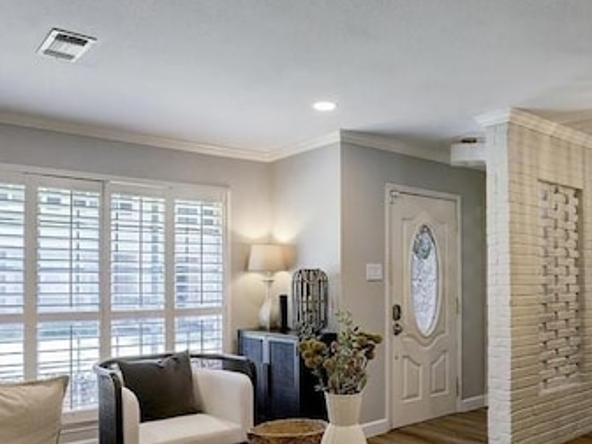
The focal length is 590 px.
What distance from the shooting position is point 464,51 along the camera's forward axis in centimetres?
293

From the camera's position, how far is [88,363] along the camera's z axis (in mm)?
4192

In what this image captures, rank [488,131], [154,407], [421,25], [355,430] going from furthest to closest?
[488,131]
[154,407]
[421,25]
[355,430]

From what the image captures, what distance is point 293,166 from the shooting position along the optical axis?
5.00m

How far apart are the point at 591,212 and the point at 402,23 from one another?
116 inches

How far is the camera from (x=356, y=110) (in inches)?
156

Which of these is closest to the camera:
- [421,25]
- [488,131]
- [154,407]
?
[421,25]

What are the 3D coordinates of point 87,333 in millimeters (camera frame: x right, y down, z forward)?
(-1461, 794, 4194)

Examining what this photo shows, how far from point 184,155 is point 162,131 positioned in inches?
13.9

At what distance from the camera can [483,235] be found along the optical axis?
5.67 metres

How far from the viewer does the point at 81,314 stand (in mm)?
4178

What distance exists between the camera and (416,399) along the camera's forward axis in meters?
4.86

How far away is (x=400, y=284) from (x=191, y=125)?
6.84 ft

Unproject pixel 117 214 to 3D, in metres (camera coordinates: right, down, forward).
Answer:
(-1.30, -0.05, 4.40)

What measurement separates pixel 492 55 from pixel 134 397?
2.51 m

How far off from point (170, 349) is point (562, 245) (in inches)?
123

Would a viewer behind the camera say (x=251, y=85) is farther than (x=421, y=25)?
Yes

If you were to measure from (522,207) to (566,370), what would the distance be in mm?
1401

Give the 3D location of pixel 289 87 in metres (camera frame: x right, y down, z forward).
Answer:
(-0.03, -0.77, 3.48)

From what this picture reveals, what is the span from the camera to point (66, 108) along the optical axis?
389 centimetres

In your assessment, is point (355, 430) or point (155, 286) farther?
point (155, 286)

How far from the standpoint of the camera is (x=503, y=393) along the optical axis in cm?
381
